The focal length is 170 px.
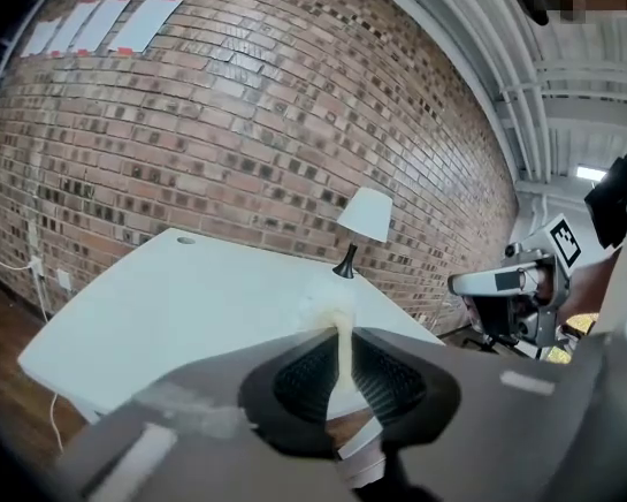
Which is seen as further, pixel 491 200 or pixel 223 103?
pixel 491 200

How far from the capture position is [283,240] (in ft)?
2.35

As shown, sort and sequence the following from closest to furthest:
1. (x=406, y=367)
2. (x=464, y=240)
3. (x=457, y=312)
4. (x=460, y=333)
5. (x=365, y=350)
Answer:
(x=406, y=367), (x=365, y=350), (x=464, y=240), (x=457, y=312), (x=460, y=333)

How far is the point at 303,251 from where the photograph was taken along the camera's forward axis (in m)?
0.76

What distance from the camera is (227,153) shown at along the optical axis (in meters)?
0.54

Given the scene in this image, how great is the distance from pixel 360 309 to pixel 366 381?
41.7cm

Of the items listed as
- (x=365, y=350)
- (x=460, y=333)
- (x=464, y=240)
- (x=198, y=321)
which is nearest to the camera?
(x=365, y=350)

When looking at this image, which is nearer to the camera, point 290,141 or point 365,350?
point 365,350

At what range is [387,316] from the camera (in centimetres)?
48.5

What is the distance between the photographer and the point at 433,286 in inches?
48.67

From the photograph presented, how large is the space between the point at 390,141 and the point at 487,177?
1.30 m

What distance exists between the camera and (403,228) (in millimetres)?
907

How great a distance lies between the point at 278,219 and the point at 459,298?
2145mm

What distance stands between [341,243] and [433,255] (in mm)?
796

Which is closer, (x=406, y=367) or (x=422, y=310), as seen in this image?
(x=406, y=367)

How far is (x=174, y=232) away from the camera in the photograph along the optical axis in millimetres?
535

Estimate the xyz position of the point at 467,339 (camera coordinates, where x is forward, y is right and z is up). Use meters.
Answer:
(1.748, 2.109, -1.284)

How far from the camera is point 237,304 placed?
34.4cm

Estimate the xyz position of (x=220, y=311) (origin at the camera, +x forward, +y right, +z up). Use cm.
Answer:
(30.7, -17.6, -11.3)

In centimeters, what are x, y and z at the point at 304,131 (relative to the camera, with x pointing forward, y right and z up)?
(58.8, -4.6, 45.4)

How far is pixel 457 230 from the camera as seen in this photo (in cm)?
111.9

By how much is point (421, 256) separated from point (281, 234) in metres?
0.93

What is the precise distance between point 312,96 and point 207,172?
48.5cm
